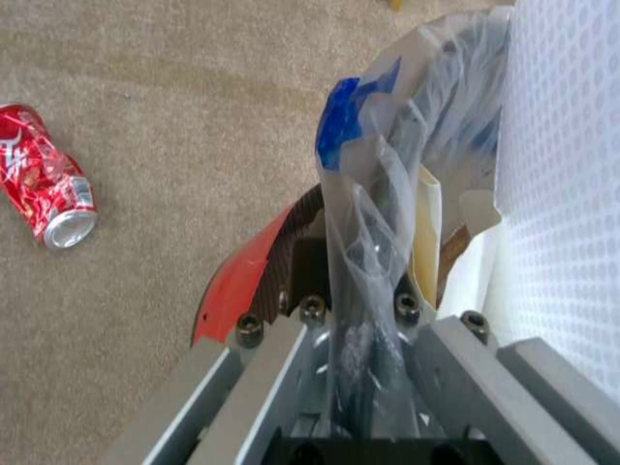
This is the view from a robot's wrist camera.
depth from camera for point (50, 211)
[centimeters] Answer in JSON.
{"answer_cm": 35}
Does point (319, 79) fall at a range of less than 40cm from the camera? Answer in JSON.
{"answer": false}
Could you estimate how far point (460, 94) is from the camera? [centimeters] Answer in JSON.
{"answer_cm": 14}
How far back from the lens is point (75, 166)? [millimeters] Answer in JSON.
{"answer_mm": 380}
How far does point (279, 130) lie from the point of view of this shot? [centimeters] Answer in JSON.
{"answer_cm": 56}
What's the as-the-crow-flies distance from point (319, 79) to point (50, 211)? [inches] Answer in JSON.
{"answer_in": 18}
